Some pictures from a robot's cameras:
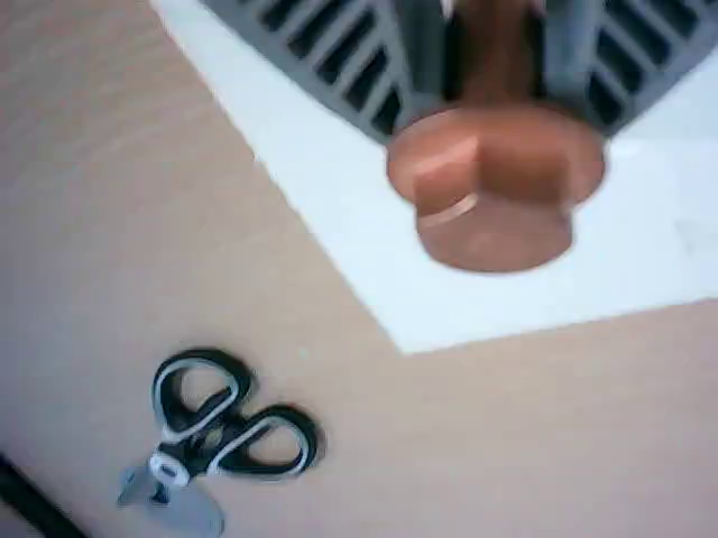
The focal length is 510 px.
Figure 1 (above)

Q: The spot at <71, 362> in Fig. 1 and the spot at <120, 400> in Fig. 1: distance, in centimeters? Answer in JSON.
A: {"result_cm": 2.8}
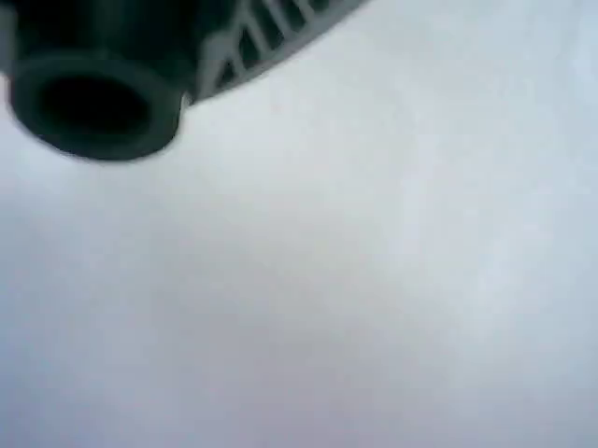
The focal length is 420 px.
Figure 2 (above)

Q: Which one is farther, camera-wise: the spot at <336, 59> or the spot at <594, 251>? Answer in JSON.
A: {"result": "spot at <594, 251>"}
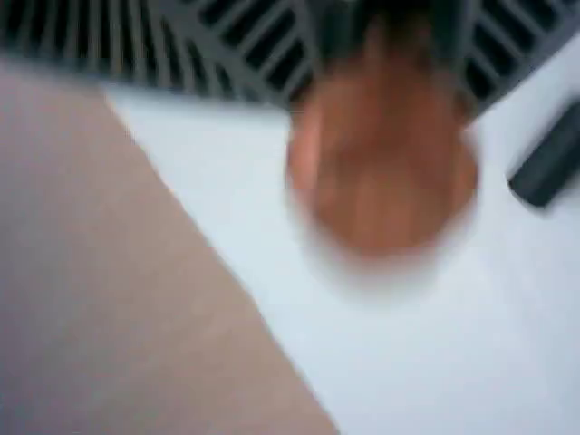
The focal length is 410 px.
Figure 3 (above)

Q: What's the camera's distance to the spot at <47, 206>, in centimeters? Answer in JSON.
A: {"result_cm": 24.3}
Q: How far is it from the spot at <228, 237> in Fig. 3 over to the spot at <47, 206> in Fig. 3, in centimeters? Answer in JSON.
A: {"result_cm": 11.0}
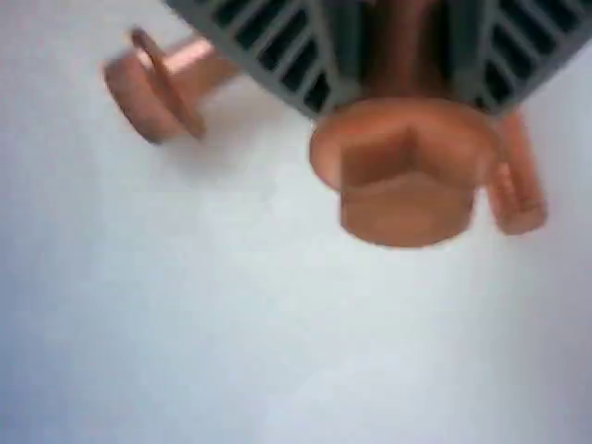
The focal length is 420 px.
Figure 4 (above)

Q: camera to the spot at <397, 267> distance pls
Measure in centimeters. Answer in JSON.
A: {"result_cm": 16.1}
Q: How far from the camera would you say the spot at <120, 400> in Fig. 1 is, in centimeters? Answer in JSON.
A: {"result_cm": 23.7}
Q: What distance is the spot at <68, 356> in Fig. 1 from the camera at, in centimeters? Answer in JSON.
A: {"result_cm": 23.5}
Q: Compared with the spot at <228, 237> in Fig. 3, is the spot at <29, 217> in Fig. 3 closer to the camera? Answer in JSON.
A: {"result": true}
